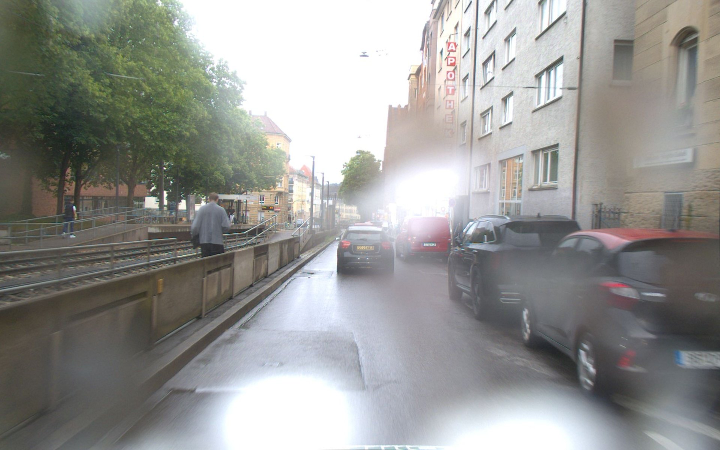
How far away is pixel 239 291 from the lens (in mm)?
10979

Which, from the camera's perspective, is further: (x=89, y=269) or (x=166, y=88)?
(x=166, y=88)

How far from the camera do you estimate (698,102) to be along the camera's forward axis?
1191 centimetres

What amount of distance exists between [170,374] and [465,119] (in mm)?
32291

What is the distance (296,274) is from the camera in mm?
17886

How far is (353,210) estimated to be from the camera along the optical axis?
18.0 metres

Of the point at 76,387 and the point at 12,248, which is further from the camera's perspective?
the point at 12,248

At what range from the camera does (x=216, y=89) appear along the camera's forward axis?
4237 centimetres

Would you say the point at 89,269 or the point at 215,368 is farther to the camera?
the point at 89,269

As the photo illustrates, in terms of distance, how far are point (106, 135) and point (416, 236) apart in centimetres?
2188

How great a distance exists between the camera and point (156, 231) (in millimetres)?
33017

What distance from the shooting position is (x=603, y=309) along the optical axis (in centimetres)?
520

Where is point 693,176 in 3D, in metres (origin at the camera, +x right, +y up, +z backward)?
(6.47, 0.84, -11.97)

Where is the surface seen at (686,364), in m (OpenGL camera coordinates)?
(2.60, -1.11, -4.91)

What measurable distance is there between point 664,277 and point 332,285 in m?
11.1

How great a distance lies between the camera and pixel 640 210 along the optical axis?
14.1 meters

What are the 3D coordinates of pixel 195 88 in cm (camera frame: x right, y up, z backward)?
(-1185, 884, -4222)

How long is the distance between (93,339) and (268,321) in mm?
5022

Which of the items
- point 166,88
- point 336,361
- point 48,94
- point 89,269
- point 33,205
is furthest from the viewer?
point 33,205

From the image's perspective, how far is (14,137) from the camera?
35.1 metres

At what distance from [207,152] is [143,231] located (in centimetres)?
2443

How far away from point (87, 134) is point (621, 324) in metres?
35.9

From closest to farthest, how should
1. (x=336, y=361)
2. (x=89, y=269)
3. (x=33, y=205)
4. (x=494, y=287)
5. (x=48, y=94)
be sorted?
(x=336, y=361)
(x=494, y=287)
(x=89, y=269)
(x=48, y=94)
(x=33, y=205)
